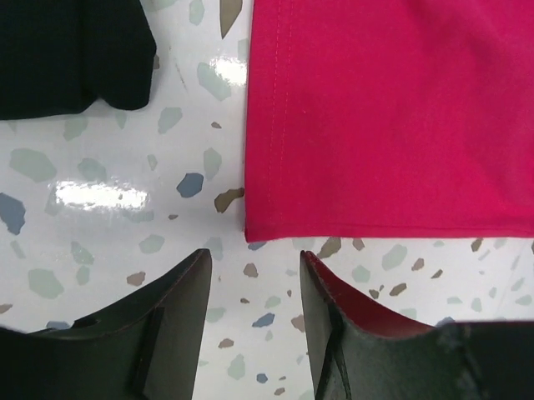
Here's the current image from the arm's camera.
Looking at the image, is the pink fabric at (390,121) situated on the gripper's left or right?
right

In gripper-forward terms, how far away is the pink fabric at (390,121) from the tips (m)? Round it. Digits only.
0.08

